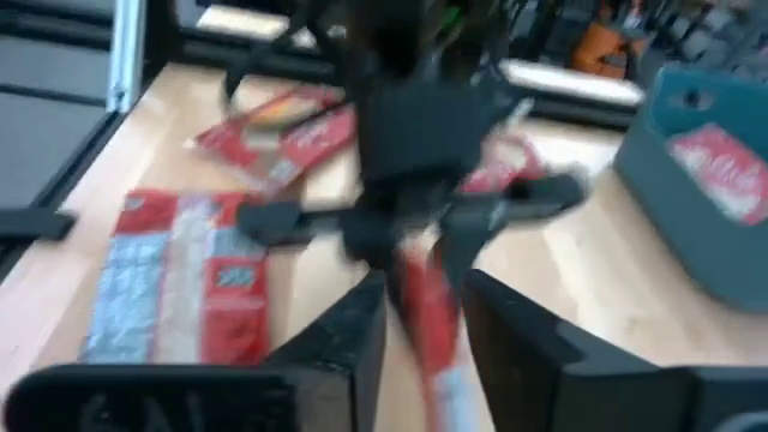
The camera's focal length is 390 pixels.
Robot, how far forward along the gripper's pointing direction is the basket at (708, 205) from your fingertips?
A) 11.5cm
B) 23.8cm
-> B
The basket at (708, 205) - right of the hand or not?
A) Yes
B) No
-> A
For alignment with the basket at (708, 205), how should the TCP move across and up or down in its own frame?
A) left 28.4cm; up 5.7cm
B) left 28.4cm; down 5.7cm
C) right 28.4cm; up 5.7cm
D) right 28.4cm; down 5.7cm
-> D
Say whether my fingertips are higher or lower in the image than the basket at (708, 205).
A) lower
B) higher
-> A
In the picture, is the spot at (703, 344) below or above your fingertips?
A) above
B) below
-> B
